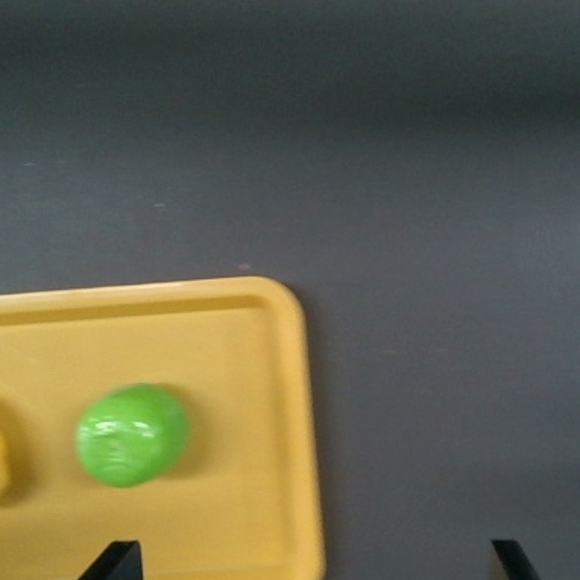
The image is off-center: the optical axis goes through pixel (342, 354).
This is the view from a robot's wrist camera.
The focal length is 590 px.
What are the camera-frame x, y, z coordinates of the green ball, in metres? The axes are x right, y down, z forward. (-0.145, 0.054, 0.409)
